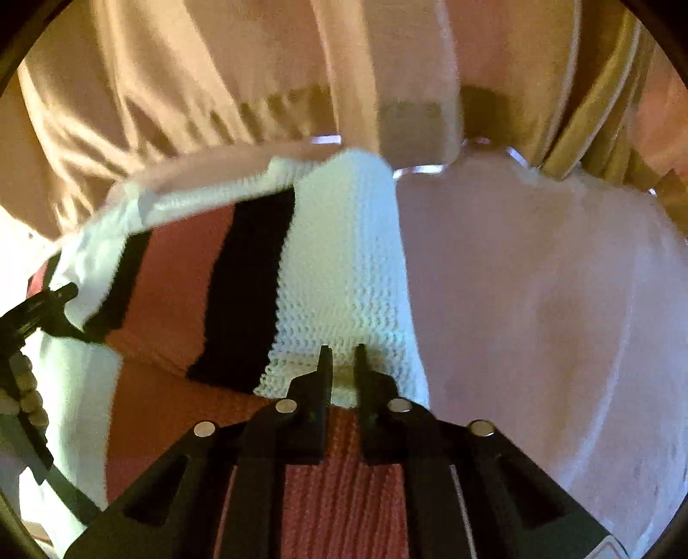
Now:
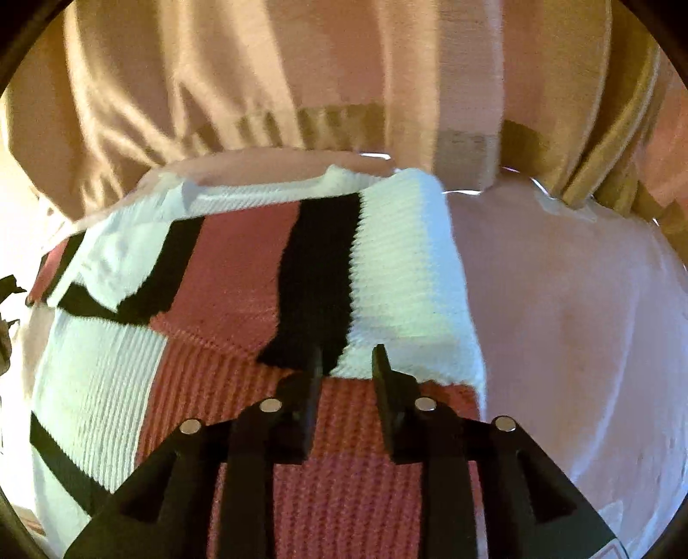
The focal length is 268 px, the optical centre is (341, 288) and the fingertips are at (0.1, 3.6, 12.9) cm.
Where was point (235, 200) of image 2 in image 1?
[185, 206]
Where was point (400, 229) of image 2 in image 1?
[333, 220]
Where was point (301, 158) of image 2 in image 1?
[251, 153]
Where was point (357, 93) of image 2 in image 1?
[296, 76]
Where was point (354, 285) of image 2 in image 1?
[283, 290]
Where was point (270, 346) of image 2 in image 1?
[198, 363]
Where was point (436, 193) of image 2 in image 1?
[377, 174]
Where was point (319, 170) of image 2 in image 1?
[265, 163]
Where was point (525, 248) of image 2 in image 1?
[501, 231]
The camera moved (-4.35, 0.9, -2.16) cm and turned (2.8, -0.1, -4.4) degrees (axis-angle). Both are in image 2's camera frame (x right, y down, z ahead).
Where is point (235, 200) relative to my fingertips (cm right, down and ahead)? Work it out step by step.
In image 1: (185, 206)
Lens distortion: too large to triangulate
Depth by eye ~ 26.1 cm
Right of the camera ~ -11.3 cm
Down from the camera ~ -9.6 cm
Offset = (right, down, depth) - fingertips = (-11.3, -9.6, 26.1) - (0.1, 3.6, 12.9) = (-11.4, -13.2, 13.2) cm
Would closing now pinch that exact spot? no
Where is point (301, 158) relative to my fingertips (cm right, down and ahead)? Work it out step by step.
In image 1: (251, 153)
Lens distortion: too large to triangulate
Depth by eye ~ 29.0 cm
Right of the camera ~ -4.7 cm
Down from the camera ~ -15.6 cm
Offset = (right, down, depth) - fingertips = (-4.7, -15.6, 29.0) - (0.1, 3.6, 12.9) = (-4.8, -19.2, 16.1) cm
Would closing now pinch that exact spot? no
